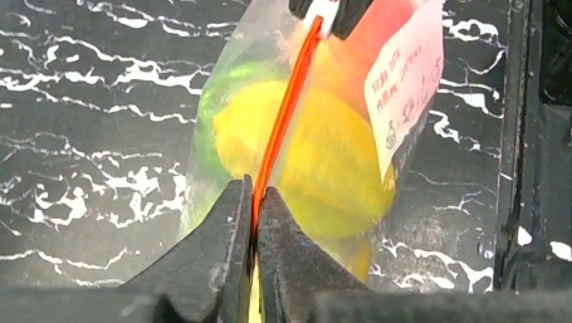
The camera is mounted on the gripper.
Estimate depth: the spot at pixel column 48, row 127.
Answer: Somewhere near 44.1 centimeters.
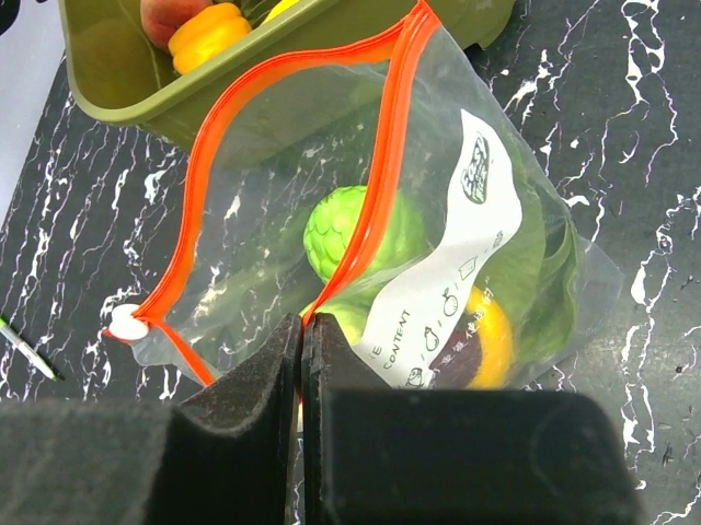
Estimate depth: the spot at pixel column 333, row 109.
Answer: Somewhere near 22.0 centimeters.
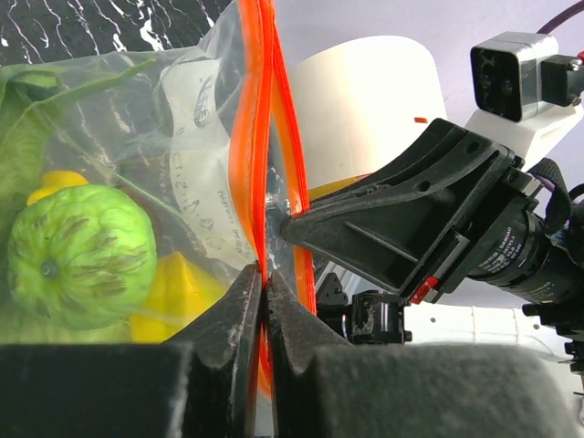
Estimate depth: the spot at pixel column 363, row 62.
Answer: Somewhere near 46.8 centimeters.
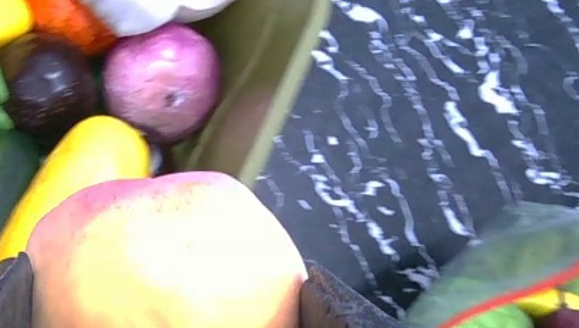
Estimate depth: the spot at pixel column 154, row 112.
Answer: Somewhere near 37.0 centimeters.
